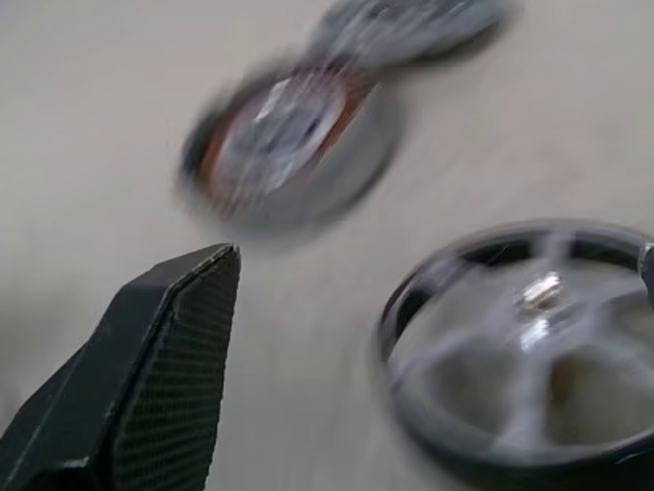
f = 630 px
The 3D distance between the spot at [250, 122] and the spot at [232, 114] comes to 1.3 cm.
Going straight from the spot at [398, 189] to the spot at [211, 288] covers 14.2 cm.
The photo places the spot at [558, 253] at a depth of 15.2 cm.
